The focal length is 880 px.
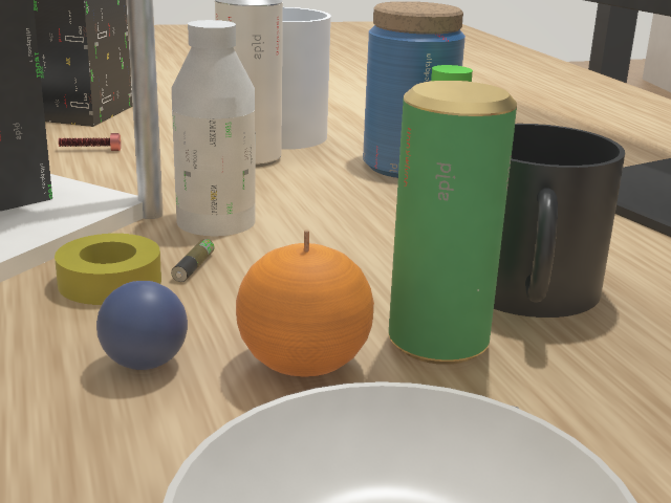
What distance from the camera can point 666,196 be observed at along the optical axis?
0.663 m

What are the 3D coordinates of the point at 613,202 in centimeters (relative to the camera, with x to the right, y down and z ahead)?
(15.5, -2.7, 48.8)

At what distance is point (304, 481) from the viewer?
341 millimetres

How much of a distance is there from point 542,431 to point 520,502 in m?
0.029

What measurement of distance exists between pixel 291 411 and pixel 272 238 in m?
0.248

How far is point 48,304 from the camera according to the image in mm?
491

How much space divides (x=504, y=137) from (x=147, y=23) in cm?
27.0

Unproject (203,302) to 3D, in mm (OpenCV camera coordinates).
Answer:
(-74, 29, 499)

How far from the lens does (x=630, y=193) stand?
667 mm

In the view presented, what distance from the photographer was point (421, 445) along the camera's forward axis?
0.356 meters

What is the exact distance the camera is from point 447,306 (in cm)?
42.7

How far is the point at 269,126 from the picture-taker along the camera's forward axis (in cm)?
71.4

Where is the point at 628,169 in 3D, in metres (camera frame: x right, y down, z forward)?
(0.241, -0.068, 0.723)

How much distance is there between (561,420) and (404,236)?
11.3cm

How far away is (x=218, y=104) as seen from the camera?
554 millimetres

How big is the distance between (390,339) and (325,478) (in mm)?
125

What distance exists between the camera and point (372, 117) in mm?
704
